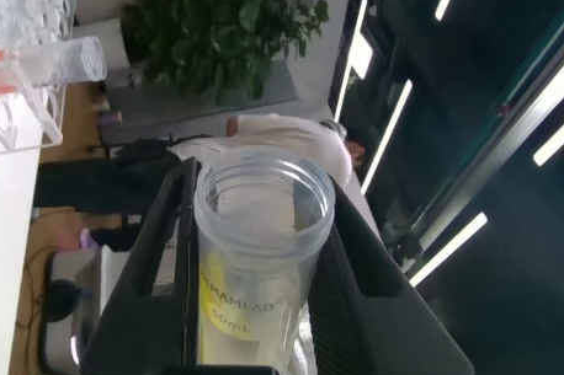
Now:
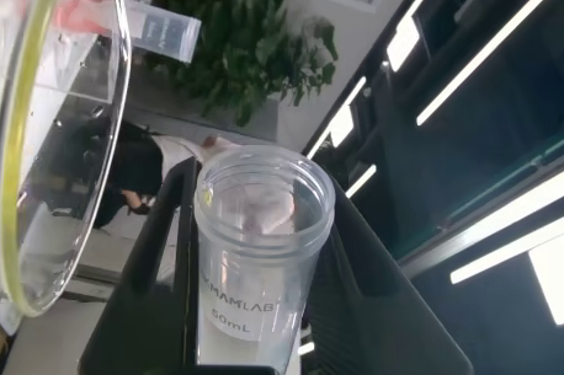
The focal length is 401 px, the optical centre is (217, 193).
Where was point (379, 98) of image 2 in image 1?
[388, 11]
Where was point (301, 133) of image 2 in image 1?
[321, 80]
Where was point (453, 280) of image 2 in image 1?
[538, 162]
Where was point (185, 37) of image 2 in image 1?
[84, 61]
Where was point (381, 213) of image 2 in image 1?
[435, 121]
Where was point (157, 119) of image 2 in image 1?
[177, 126]
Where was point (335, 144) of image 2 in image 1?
[361, 76]
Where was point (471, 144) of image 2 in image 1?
[503, 15]
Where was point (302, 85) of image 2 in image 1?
[300, 34]
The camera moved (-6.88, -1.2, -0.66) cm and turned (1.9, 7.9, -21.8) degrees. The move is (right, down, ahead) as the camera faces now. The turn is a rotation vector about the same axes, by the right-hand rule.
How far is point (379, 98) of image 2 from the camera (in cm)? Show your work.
Same point in image 1: (388, 11)
Lens distortion: small
Without the rotation = (388, 11) rotated by (-1.9, -7.9, 21.8) degrees = (374, 97)
Disparity in x = 374 - 379 = -5 px, too small to triangulate
Estimated depth: about 515.6 cm
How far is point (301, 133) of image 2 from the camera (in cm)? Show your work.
Same point in image 1: (321, 80)
Lens distortion: small
Without the rotation = (321, 80) rotated by (-1.9, -7.9, 21.8) degrees = (295, 132)
Disparity in x = 295 - 301 = -6 px, too small to triangulate
Estimated depth: about 400.6 cm
